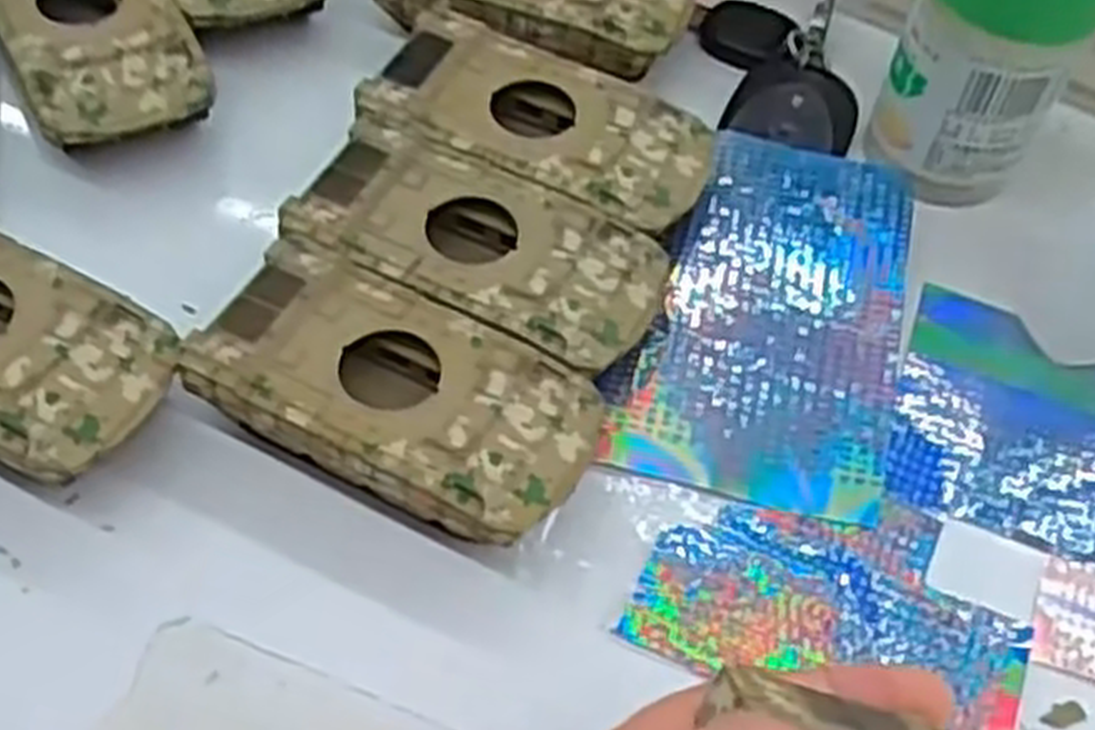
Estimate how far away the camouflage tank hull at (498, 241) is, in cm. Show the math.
Edge pixels: (323, 170), (655, 320)
Real size: about 9.8 cm
Apparent size = sqrt((655 - 323)^2 + (320 - 170)^2) = 364 px
Focal length: about 1200 px
Distance = focal length * real size / apparent size = 1200 * 9.8 / 364 = 32.3 cm
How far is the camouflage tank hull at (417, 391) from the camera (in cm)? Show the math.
Edge pixels: (227, 309), (578, 483)
Real size: about 9.7 cm
Apparent size = sqrt((578 - 227)^2 + (483 - 309)^2) = 392 px
Distance = focal length * real size / apparent size = 1200 * 9.7 / 392 = 29.7 cm
